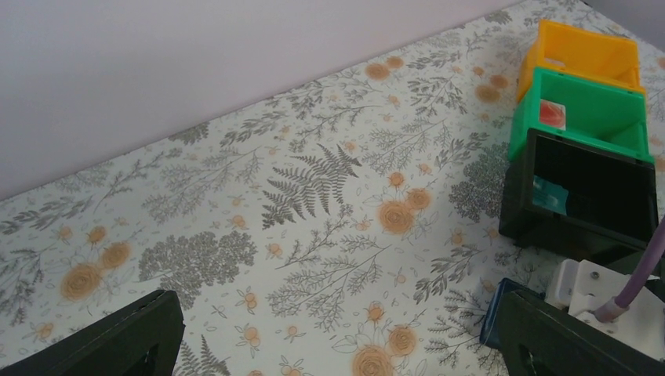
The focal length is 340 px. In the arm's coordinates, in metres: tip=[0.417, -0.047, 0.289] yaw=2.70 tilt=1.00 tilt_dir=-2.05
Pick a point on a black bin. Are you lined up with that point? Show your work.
Black bin: at (594, 170)
Going straight down, the gripper lands at: (329, 374)
Error right in the picture ≈ 0.322 m
Error up in the picture ≈ 0.213 m
Picture right, in the arm's axes = (cos(yaw), sin(yaw)) = (cos(2.70), sin(2.70)) = (-0.904, 0.427)
Picture up, in the arm's axes = (-sin(yaw), cos(yaw)) = (-0.427, -0.904)
Move = error right × picture right + error up × picture up = 0.322 × (-0.904, 0.427) + 0.213 × (-0.427, -0.904) = (-0.382, -0.055) m
Target = tip + move = (0.417, -0.047) + (-0.382, -0.055) = (0.035, -0.102) m
Distance to move = √((-0.382)² + (-0.055)²) = 0.386 m
Lined up (within 0.02 m)? 0.386 ≥ 0.02, so no
